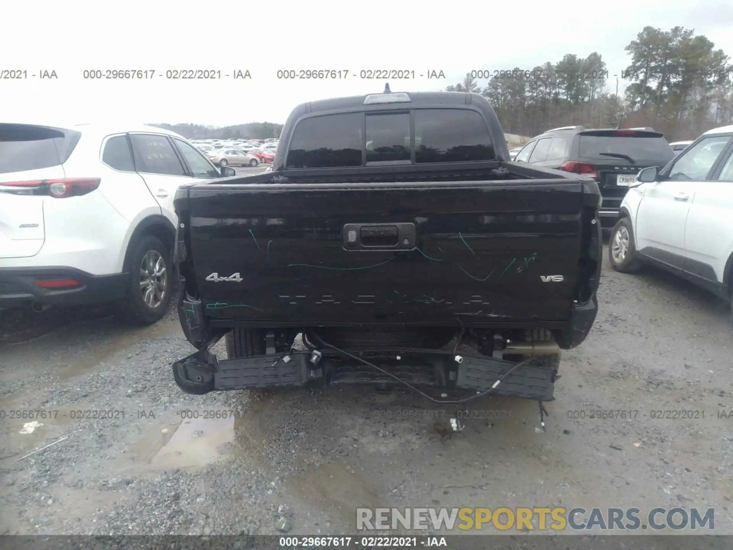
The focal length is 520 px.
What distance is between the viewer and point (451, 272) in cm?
263

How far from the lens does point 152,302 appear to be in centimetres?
504

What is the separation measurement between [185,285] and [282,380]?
0.76m

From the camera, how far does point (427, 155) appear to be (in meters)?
4.19

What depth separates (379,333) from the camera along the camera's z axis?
123 inches

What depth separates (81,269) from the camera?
4207mm

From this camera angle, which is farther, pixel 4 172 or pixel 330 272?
pixel 4 172

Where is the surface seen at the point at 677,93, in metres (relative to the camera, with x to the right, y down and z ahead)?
(15.38, -8.95, 25.72)

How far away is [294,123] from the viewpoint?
4.41m

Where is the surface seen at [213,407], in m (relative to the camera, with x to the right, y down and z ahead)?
(-1.07, 0.93, 3.63)

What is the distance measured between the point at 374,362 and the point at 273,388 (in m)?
0.60

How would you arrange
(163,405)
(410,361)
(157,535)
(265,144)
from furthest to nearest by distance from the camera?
(265,144) > (163,405) > (410,361) > (157,535)

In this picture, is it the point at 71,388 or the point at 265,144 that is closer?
the point at 71,388

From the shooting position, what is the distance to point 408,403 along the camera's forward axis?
369 centimetres

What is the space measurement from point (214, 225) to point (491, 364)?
5.48 feet

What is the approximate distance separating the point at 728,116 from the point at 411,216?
29.1 meters

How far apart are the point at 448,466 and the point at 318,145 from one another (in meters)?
2.69

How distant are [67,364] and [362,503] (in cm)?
298

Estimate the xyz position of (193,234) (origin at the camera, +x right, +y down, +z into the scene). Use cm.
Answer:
(-90, -21, 271)

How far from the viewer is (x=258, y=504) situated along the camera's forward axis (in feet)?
8.66

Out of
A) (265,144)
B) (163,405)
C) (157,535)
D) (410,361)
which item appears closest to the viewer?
(157,535)

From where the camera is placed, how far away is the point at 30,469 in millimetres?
2965
